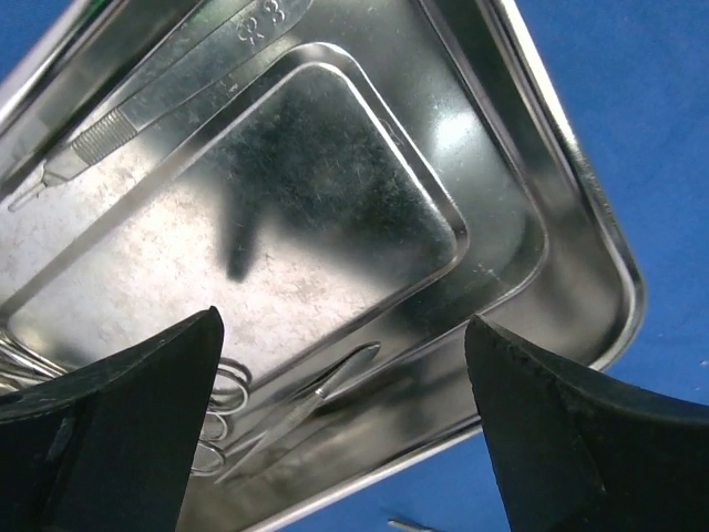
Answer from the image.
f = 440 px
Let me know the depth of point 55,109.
~13.1 cm
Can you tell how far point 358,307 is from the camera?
~17.4 cm
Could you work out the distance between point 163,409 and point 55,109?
~9.8 cm
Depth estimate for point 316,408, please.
~19.6 cm
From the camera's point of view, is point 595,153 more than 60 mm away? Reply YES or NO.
YES
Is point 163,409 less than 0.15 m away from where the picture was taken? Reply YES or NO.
YES
